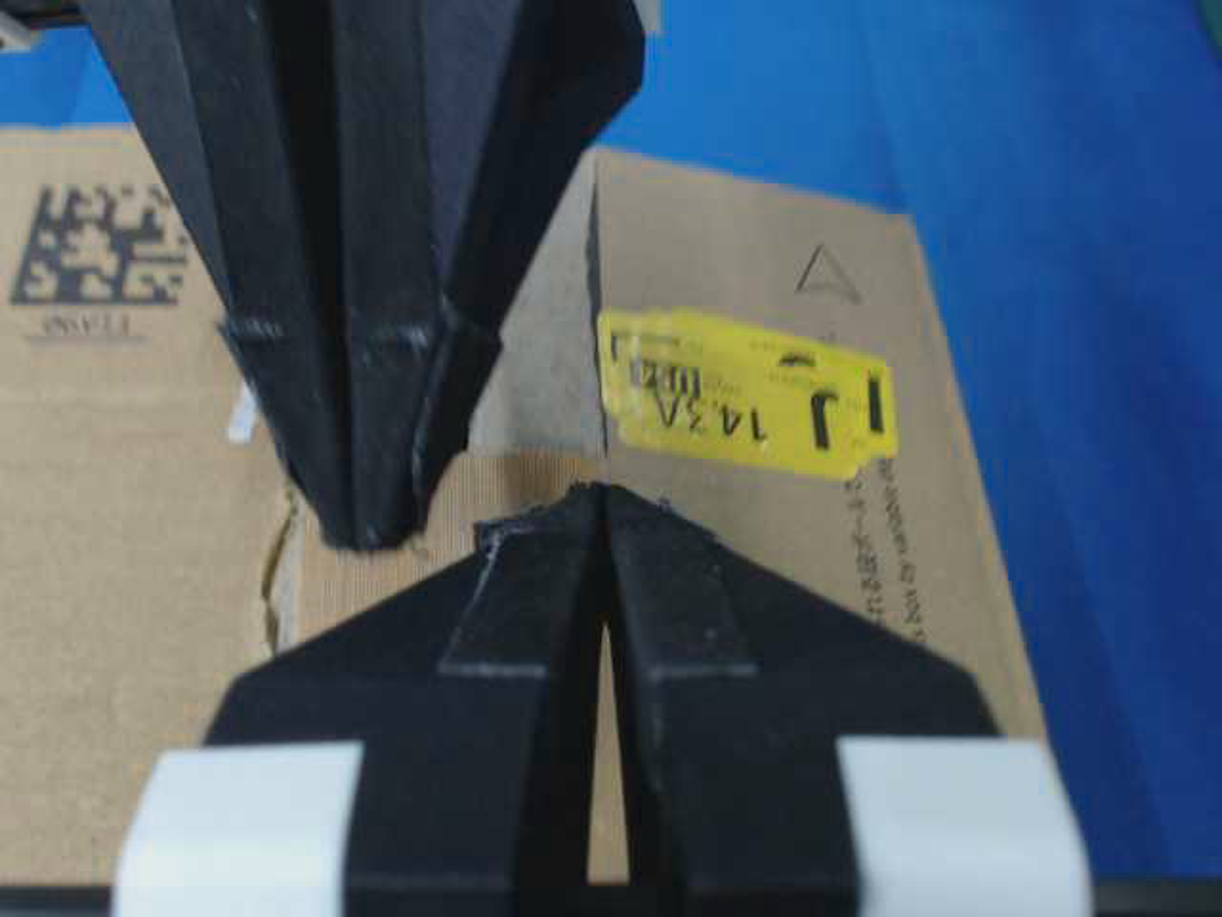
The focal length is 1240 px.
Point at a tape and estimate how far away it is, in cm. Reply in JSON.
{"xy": [701, 386], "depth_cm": 23.4}
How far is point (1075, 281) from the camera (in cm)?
44.1
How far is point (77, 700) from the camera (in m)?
0.182
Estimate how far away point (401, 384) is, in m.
0.151
